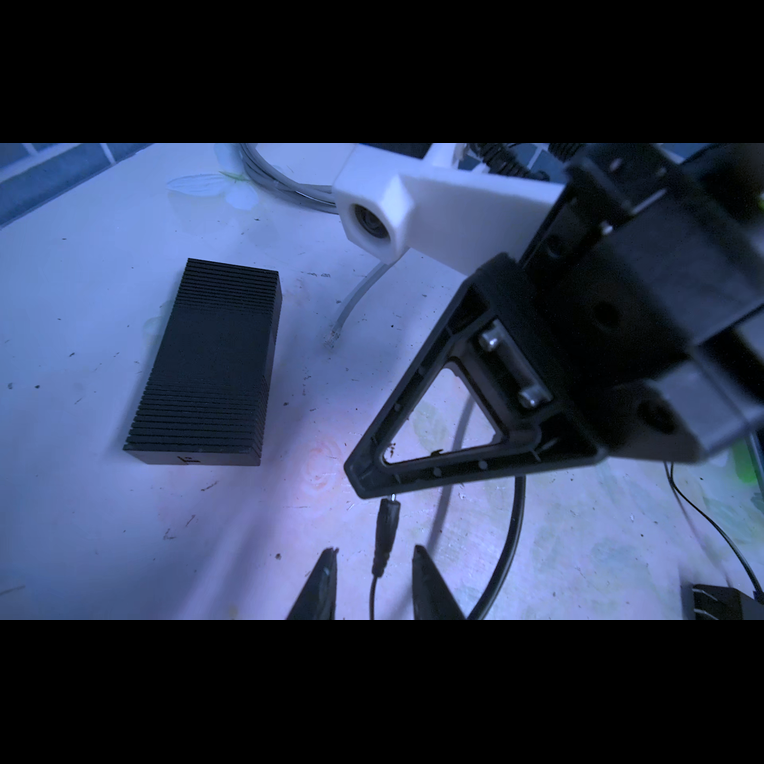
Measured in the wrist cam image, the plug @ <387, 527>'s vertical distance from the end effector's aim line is 4 mm up.
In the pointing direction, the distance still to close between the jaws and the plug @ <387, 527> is 8 mm.
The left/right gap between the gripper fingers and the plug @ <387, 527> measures 7 mm to the right.
